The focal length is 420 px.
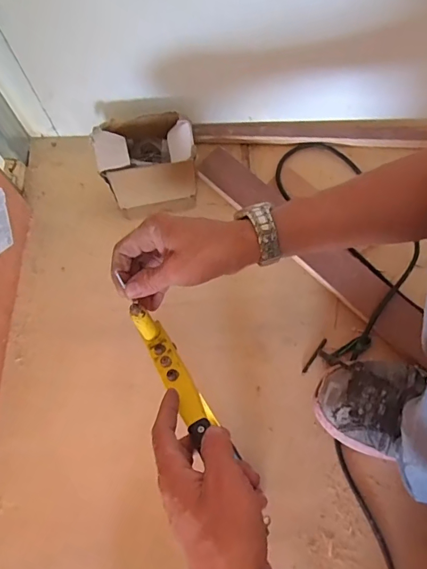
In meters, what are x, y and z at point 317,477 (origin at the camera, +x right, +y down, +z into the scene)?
(0.122, 0.228, 0.494)

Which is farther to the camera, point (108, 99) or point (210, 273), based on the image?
point (108, 99)

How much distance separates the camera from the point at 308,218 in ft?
1.205

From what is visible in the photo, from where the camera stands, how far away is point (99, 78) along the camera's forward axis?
54.6 cm

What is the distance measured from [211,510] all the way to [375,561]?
0.320 meters

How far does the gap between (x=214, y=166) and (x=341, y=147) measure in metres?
0.202

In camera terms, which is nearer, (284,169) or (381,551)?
(381,551)

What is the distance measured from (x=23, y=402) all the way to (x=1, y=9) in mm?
444

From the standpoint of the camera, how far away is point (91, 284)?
56.3 centimetres

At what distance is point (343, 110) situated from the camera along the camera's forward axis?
2.025 ft

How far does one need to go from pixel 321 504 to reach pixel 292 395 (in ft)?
0.414

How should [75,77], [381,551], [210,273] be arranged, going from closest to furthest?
[210,273] < [381,551] < [75,77]

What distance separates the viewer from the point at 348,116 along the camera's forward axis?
0.629 metres

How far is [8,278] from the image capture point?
1.812 feet

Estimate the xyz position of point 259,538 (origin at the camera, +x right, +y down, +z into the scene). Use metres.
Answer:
(0.029, 0.162, 0.267)

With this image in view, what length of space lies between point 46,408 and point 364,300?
42.7 centimetres

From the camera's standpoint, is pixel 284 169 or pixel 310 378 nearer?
pixel 310 378

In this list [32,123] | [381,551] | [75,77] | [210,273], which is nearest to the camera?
[210,273]

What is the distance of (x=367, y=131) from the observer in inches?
24.86

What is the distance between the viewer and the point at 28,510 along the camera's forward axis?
0.483 m

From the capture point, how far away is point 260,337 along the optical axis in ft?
1.787

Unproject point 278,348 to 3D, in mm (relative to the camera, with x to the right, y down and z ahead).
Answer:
(84, 83, 541)

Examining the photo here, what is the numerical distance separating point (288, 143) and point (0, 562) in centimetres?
64.9
